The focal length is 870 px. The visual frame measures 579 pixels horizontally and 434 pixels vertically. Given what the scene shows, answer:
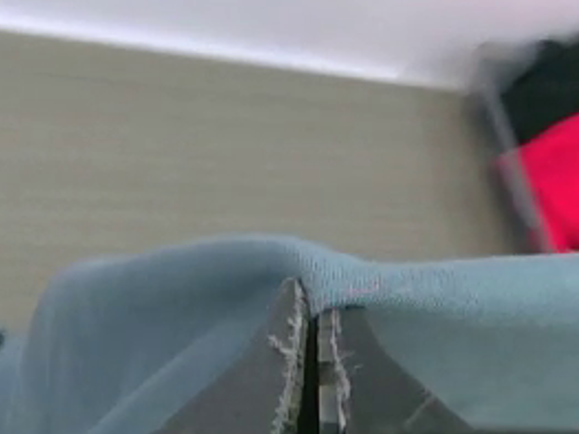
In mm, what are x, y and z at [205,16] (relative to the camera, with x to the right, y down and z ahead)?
(-86, -208, 896)

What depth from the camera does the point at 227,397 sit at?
92 mm

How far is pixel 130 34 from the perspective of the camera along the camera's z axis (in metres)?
0.895

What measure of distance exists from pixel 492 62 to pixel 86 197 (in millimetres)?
523

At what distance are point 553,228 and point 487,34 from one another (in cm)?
25.4

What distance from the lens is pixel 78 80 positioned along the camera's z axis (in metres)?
0.829

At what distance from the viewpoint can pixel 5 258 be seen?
0.701 m

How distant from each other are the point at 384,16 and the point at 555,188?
0.268 metres

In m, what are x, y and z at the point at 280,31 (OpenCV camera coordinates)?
(-0.009, -0.202, 0.941)

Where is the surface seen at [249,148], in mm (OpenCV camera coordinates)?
(-39, -69, 870)

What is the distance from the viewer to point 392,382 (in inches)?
3.76

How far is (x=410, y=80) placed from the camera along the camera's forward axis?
1.033 meters

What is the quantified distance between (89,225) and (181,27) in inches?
10.43

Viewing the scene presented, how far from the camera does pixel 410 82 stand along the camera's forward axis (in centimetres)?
103.3

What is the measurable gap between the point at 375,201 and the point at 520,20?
30.1cm

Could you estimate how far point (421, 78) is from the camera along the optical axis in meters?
1.041

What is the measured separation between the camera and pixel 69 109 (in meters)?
0.806
